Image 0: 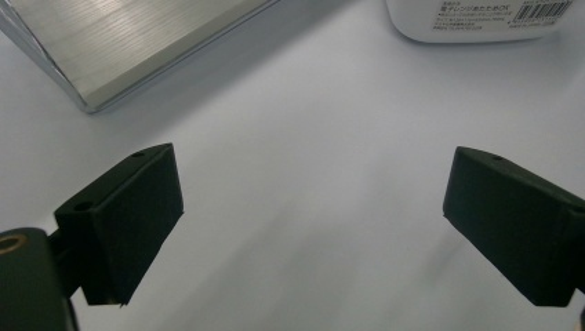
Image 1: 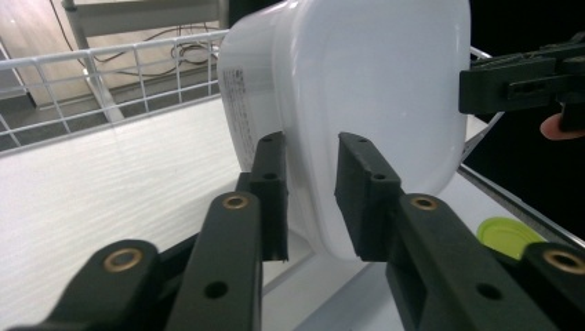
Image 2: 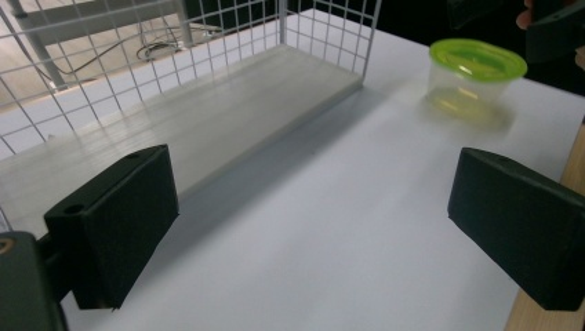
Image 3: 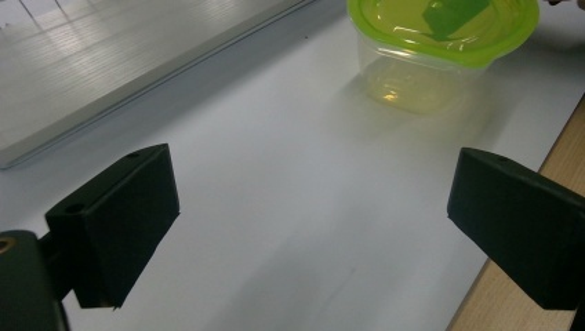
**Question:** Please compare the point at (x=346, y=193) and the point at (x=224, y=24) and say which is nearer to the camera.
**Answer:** The point at (x=346, y=193)

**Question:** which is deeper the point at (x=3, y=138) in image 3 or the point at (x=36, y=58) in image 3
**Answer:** The point at (x=36, y=58) in image 3

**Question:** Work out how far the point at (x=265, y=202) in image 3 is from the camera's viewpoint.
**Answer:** 6.6 in

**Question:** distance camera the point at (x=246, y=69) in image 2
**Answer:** 15.9 in

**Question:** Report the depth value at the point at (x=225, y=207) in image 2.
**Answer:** 10.2 in

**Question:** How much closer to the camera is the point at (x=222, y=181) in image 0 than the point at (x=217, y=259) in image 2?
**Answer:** 2.8 in

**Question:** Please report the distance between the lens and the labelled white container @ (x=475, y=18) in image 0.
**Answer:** 6.6 in

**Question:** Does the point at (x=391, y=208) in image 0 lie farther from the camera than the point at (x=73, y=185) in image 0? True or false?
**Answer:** False

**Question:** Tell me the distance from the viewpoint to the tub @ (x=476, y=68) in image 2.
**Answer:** 13.3 in

